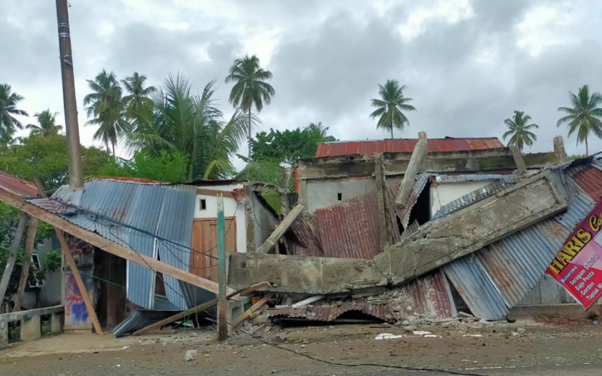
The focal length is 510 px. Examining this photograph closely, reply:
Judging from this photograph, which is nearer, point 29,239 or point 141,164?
point 29,239

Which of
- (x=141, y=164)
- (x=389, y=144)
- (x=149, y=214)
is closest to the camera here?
(x=149, y=214)

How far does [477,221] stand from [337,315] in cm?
345

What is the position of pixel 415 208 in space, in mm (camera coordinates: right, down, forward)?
(2778, 508, 12430)

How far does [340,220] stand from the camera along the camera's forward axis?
498 inches

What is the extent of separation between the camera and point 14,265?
11.8 meters

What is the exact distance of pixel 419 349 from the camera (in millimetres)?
7520

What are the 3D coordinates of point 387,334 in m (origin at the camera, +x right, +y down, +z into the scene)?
(1.48, 2.50, 8.72)

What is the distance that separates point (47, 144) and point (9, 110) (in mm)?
19168

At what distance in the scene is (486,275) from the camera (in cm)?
1016

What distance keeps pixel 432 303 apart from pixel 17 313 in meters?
8.22

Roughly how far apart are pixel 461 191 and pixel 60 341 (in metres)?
9.15

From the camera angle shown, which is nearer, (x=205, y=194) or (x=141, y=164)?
(x=205, y=194)

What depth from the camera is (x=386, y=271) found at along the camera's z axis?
10.5 m

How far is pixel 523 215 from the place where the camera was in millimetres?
10430

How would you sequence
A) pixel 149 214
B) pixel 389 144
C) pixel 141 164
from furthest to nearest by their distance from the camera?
pixel 389 144 → pixel 141 164 → pixel 149 214

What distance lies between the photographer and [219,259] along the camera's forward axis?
9.10m

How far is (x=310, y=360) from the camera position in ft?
23.3

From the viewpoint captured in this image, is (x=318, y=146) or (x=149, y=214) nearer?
(x=149, y=214)

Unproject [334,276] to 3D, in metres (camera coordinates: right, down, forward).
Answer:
(0.70, 1.85, 10.74)

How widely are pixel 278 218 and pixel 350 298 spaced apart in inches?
243

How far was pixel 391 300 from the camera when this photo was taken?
33.2ft

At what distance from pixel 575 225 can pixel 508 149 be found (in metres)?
3.43
